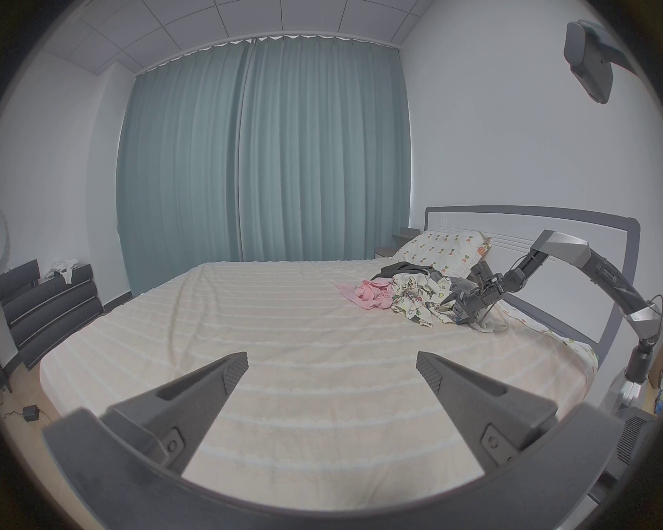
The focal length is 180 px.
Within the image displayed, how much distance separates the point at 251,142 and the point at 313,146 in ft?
1.872

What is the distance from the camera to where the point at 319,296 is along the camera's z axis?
2.659ft

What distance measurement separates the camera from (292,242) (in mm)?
1659

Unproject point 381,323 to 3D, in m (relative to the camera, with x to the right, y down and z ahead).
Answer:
(0.168, 0.198, 0.585)

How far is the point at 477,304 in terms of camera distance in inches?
18.21

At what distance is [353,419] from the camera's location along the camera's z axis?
266mm

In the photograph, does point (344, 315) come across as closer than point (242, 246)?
Yes

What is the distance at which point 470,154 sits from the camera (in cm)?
87.7

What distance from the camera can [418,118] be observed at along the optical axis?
134.2cm

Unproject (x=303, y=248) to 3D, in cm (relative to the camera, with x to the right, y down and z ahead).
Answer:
(-26.2, -15.9, 168.9)

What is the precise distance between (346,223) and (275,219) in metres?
0.664

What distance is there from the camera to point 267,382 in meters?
0.346

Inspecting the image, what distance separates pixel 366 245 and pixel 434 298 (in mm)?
1250

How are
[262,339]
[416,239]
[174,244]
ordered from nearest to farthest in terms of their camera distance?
[262,339]
[416,239]
[174,244]

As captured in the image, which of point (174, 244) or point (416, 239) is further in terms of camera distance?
point (174, 244)

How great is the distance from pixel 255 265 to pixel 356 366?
1.157m

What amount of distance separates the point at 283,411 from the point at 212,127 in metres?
2.132

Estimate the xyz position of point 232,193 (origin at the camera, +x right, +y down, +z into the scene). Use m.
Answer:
(-0.895, -0.648, 1.456)

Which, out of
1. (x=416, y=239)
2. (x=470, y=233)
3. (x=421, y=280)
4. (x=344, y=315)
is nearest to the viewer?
(x=344, y=315)

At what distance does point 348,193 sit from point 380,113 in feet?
3.113

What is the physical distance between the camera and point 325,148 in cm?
148.7

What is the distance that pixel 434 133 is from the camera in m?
1.190

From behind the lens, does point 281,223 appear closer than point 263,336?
No
